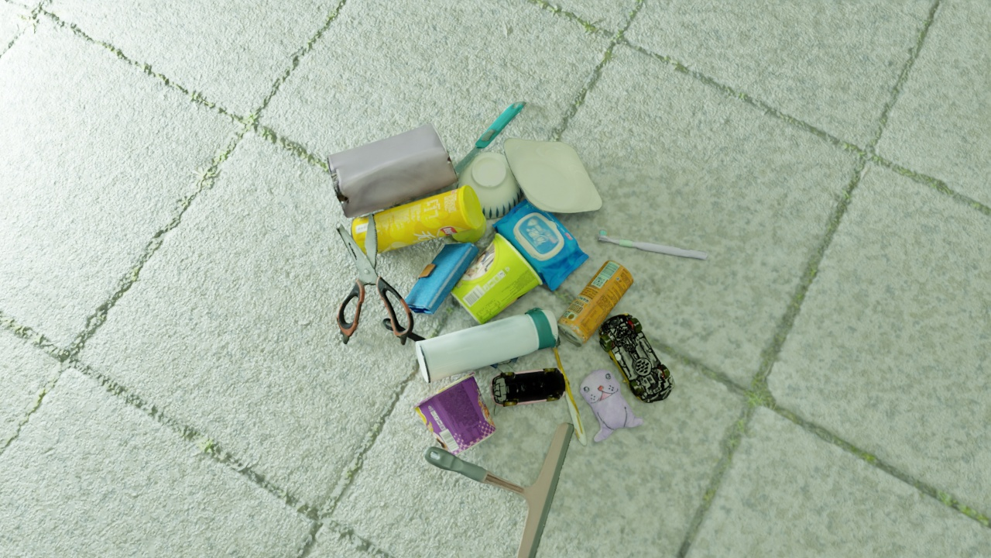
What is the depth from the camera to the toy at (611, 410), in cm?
112.4
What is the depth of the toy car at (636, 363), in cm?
114.3
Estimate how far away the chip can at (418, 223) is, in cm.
116.0
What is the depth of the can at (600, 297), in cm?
116.4
